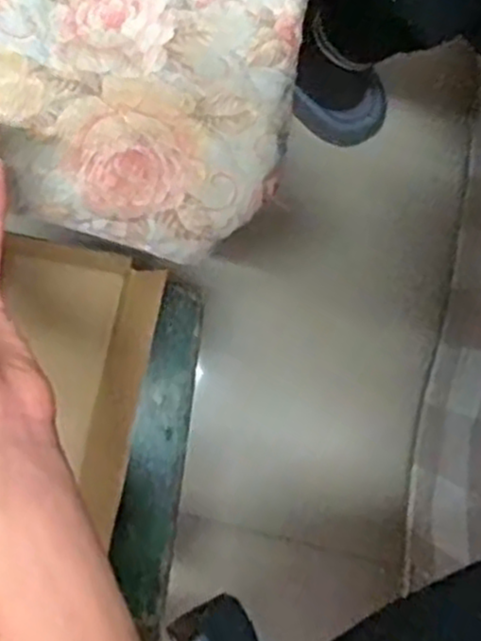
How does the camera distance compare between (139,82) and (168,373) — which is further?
(168,373)

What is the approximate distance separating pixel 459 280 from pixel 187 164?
45.4cm

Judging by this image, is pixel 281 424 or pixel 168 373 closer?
pixel 168 373

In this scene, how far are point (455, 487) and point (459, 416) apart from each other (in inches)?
2.40

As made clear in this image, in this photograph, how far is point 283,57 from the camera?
0.435m

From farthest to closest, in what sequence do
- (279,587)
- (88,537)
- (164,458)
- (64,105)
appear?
1. (279,587)
2. (164,458)
3. (64,105)
4. (88,537)

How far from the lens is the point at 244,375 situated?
0.908 metres

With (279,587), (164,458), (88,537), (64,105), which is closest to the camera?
(88,537)

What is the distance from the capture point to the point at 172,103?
420 millimetres

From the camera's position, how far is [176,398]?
646 millimetres

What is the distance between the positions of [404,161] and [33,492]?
72.3cm

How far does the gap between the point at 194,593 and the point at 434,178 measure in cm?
53.0

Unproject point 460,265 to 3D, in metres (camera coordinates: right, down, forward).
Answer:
(0.219, -0.062, 0.808)

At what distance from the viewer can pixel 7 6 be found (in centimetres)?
40.3

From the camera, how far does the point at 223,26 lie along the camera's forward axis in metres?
0.425

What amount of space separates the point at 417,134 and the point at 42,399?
70.3 centimetres

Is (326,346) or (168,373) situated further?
(326,346)

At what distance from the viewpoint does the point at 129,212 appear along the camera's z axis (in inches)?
16.42

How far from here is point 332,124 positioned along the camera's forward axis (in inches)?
35.15

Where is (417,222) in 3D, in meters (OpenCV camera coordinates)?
(0.208, -0.122, 0.935)

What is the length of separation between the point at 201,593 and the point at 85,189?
1.841ft

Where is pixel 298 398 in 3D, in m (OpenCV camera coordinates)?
(0.062, 0.083, 0.925)

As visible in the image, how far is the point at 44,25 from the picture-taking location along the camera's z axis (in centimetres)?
40.7
